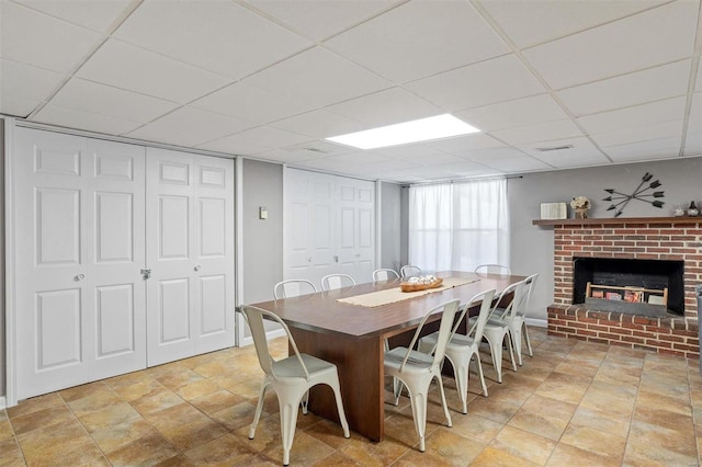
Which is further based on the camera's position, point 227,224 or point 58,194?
point 227,224

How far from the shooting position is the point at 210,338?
4234mm

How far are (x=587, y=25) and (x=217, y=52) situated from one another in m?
1.61

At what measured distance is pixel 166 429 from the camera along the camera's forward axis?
2.61 m

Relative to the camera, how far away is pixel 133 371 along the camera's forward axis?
12.0 ft

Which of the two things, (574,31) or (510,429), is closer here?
(574,31)

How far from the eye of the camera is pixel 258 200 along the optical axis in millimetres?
4609

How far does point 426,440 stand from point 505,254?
3800 millimetres

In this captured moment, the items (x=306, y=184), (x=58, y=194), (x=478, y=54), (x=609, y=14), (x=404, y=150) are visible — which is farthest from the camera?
(x=306, y=184)

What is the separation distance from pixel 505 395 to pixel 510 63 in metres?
2.50

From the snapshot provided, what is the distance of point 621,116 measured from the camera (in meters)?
2.80

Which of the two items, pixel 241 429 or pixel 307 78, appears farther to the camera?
pixel 241 429

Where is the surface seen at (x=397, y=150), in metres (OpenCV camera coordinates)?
(0.49, -0.86, 4.04)

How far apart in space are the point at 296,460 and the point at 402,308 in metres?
1.19

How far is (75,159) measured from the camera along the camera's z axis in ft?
10.8

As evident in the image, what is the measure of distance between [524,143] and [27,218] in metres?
4.30

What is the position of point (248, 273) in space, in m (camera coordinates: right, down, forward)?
(-1.20, 0.47, 4.54)

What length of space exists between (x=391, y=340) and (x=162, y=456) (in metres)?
2.11

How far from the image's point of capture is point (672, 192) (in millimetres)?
4477

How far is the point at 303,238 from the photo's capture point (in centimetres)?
515

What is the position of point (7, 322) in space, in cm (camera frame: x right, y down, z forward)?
(-260, 68, 293)

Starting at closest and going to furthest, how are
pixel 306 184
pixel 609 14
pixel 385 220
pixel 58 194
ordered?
1. pixel 609 14
2. pixel 58 194
3. pixel 306 184
4. pixel 385 220

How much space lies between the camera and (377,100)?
2461mm
